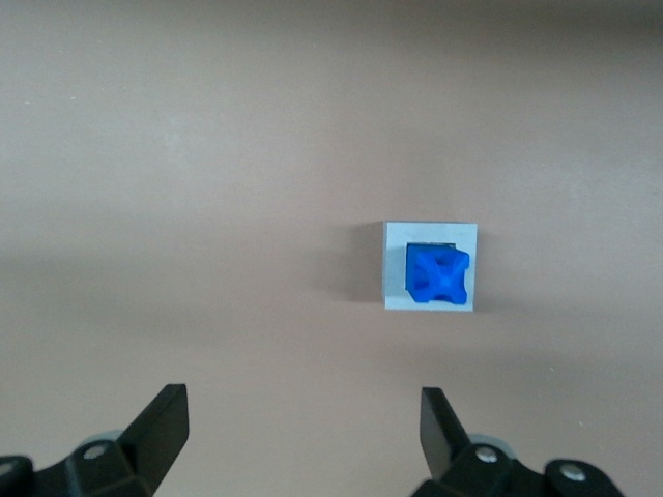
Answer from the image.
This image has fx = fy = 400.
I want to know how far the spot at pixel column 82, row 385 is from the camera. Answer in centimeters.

~52.4 centimeters

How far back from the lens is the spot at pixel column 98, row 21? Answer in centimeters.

~48.0 centimeters

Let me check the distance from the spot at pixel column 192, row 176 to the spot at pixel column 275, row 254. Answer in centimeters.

~14.0 centimeters

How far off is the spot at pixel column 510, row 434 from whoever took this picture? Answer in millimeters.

~501 millimeters

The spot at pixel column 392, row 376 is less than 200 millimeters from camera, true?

no

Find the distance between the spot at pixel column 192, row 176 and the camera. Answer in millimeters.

~491 millimeters

